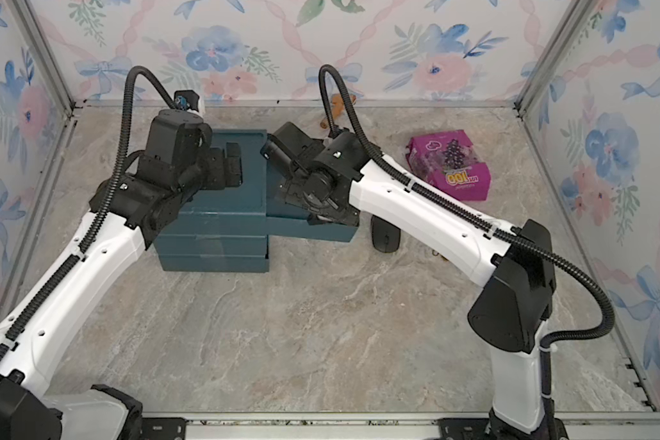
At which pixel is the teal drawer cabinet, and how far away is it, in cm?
(220, 231), 81.9 cm
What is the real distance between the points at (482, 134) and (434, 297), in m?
0.466
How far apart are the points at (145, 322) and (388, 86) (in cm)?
80.9
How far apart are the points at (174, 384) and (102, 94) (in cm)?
75.5
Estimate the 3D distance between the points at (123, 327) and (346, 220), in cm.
45.6
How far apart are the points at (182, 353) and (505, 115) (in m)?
0.964
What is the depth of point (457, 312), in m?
0.901
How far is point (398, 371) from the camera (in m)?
0.835
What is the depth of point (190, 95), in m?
0.684
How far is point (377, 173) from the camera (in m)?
0.570
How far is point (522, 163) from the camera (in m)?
1.119
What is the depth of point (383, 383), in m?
0.824
